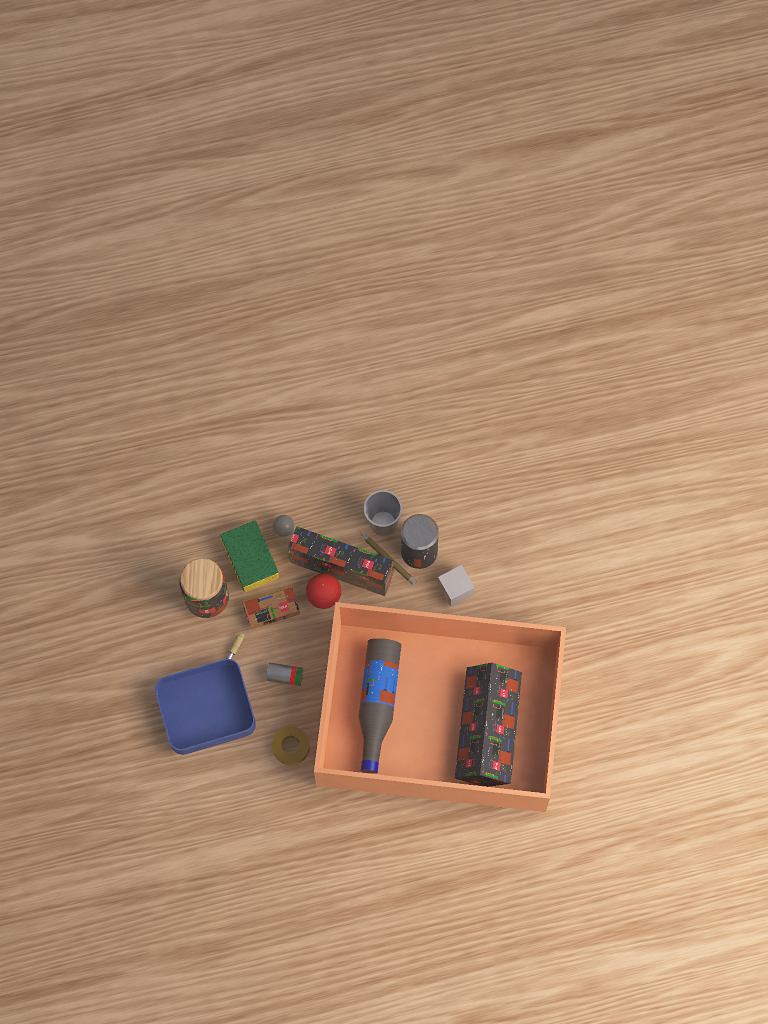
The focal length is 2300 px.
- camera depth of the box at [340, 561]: 403 centimetres
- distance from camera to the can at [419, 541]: 401 centimetres
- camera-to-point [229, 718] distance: 404 centimetres
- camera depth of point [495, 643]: 408 centimetres
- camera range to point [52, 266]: 432 centimetres
